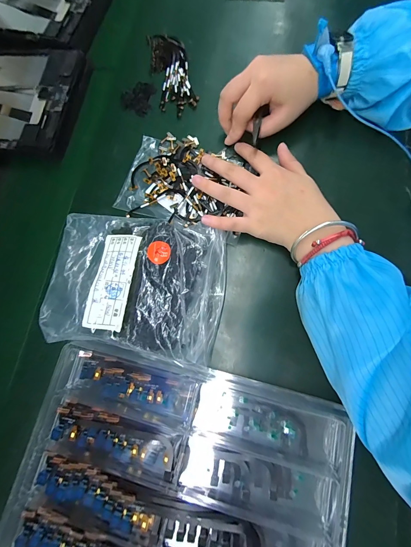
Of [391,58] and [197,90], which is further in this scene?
[197,90]

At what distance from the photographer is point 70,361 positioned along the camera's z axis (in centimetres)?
27.4

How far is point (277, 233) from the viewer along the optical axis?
245 mm

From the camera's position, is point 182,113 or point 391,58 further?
point 182,113

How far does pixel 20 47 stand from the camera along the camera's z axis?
1.168 ft

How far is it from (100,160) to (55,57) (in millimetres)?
165

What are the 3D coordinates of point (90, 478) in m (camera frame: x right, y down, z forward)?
(-0.096, 0.173, 0.242)

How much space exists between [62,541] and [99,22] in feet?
1.934

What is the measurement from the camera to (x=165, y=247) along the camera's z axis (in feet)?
0.918

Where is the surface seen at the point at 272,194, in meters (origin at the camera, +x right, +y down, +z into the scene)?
(0.065, -0.077, 0.244)

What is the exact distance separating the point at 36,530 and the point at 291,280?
309 millimetres

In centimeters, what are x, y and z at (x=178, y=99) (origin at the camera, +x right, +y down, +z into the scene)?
(-3.3, -22.0, 32.0)

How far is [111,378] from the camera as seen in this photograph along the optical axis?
26.9 cm

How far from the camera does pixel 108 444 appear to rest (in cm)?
24.9

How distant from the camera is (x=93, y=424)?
0.841 ft

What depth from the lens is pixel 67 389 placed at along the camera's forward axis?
10.45 inches

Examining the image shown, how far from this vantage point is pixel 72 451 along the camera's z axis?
0.821 feet

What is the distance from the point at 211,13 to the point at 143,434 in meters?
0.518

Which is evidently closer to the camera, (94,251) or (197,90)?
(94,251)

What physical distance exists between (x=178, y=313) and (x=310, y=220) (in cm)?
15.4

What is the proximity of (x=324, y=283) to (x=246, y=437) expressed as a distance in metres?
0.150
